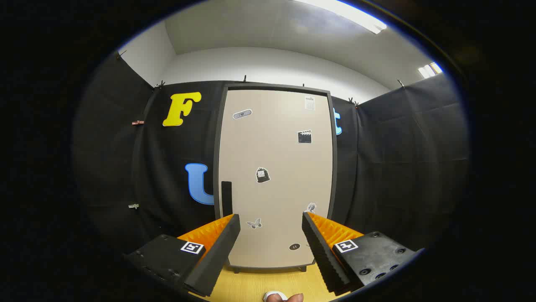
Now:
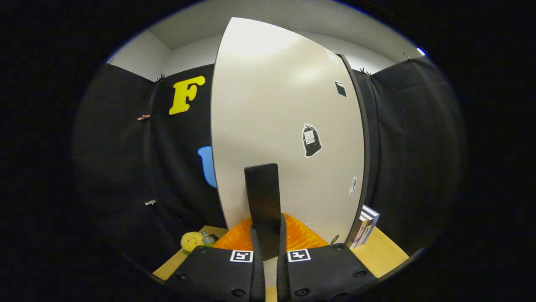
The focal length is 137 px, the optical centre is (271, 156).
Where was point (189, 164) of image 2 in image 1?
[174, 177]
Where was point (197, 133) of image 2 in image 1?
[186, 149]
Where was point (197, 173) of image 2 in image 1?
[181, 186]
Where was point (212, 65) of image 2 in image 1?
[210, 84]
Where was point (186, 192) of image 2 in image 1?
[169, 201]
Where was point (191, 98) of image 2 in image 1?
[185, 113]
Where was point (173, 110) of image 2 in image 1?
[167, 122]
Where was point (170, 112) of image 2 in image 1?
[163, 123]
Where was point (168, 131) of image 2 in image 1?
[158, 141]
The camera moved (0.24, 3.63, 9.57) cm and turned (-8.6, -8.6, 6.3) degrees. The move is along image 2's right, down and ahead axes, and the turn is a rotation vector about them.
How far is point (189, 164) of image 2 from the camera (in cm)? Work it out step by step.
Match in image 1: (174, 177)
Lens distortion: too large to triangulate
Depth ≈ 68.7 cm
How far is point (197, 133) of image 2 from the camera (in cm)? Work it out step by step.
Match in image 1: (186, 149)
Lens distortion: too large to triangulate
Depth ≈ 69.0 cm
